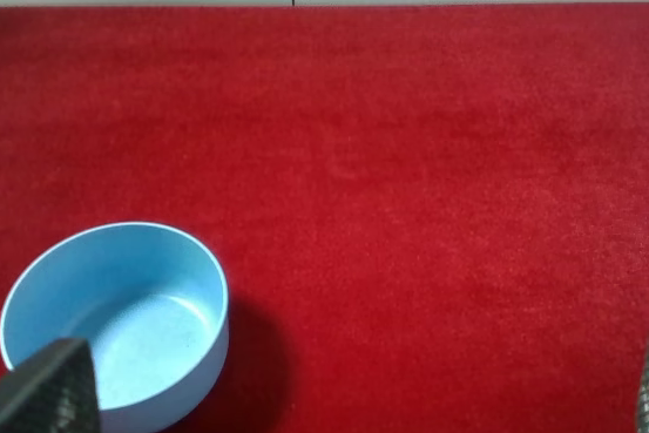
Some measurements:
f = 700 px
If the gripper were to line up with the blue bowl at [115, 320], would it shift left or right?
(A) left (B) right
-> A
